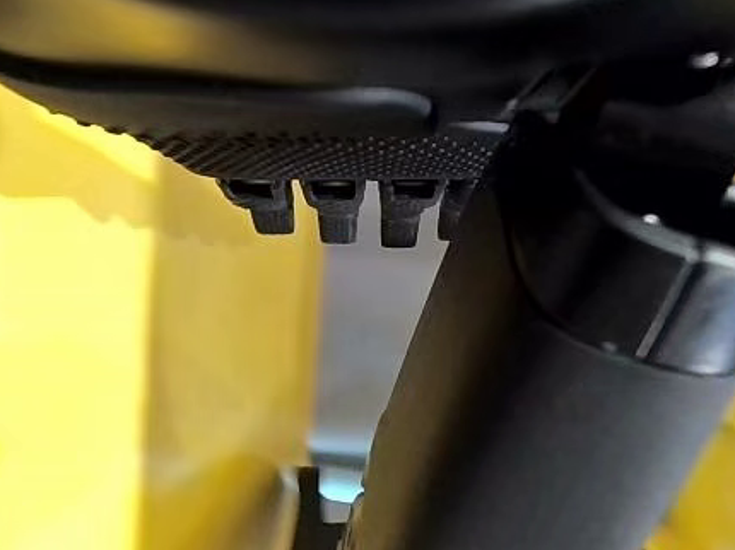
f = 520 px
nearer item, point x=549, y=520 vs point x=559, y=248 ... point x=559, y=248
d(point x=549, y=520, point x=645, y=537) (centimetres) ... 1.6
point x=645, y=537 camera depth (centimetres) ... 8.5
deeper object, point x=334, y=178 vs point x=535, y=105 ... point x=334, y=178
sensor-to-point x=573, y=311 distance (centimetres) ... 6.6
depth at point x=607, y=514 (centimetres) ... 8.2
range point x=535, y=105 to point x=334, y=178 (centimetres) ... 5.3
